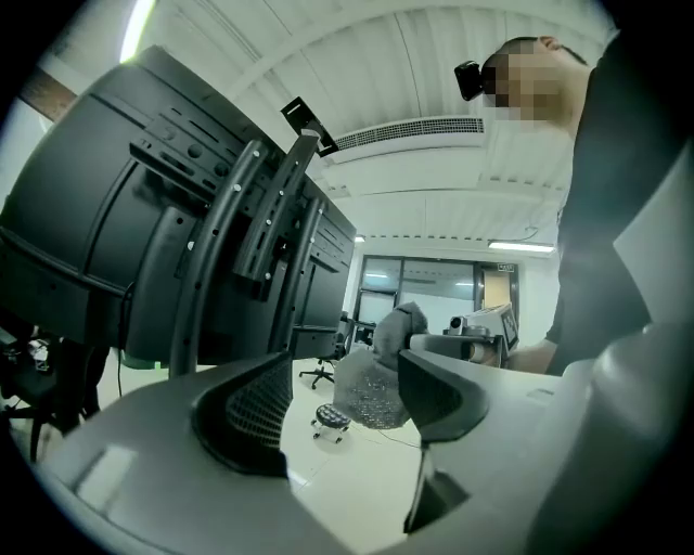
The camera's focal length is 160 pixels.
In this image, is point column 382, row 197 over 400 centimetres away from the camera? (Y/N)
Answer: N
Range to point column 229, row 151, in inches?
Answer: The camera is 10.2 inches from point column 229, row 151.
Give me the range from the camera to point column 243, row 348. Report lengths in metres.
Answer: Close to 0.357 metres.
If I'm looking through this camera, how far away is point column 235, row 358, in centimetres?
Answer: It's about 33.8 centimetres away.
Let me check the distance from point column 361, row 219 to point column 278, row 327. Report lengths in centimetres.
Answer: approx 304.5 centimetres
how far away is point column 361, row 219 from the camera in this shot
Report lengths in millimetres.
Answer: The depth is 3116 millimetres.
